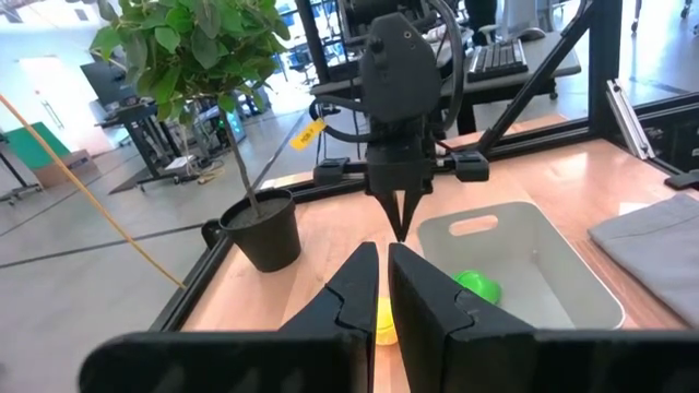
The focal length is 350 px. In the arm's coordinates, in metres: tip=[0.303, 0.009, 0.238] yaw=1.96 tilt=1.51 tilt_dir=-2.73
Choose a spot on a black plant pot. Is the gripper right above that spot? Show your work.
Black plant pot: pixel (265, 238)
Spot straight below the gripper: below the image
Offset right in the image ≈ -0.187 m
Offset up in the image ≈ 0.362 m
Image right, in the arm's axes = (cos(yaw), sin(yaw)) = (cos(1.96), sin(1.96)) = (-0.379, 0.925)
Image up, in the arm's axes = (-sin(yaw), cos(yaw)) = (-0.925, -0.379)
Move = offset right * image right + offset up * image up = -0.187 * (-0.379, 0.925) + 0.362 * (-0.925, -0.379) = (-0.264, -0.310) m
Goal = tip + move = (0.303, 0.009) + (-0.264, -0.310) = (0.039, -0.301) m
Length of the move = sqrt((-0.264)^2 + (-0.310)^2) = 0.407 m
Lined up (within 0.02 m)? 0.407 >= 0.02, so no
